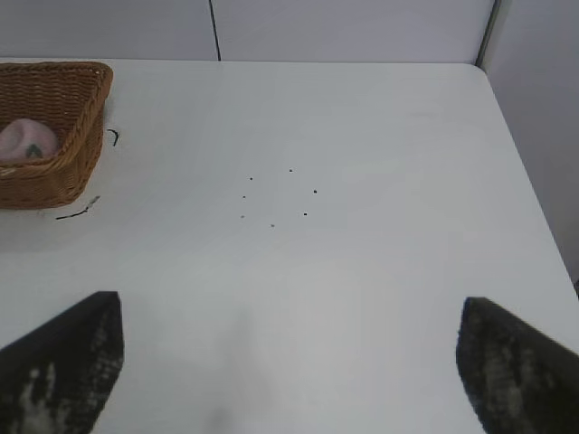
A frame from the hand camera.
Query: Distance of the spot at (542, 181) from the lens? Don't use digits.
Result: Thirty inches.
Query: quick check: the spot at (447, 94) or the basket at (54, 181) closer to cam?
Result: The basket at (54, 181).
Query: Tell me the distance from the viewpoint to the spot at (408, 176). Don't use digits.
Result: Twenty-one inches.
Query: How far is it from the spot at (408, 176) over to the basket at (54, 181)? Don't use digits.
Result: Fourteen inches.
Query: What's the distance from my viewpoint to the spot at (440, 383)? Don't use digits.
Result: Fourteen inches.
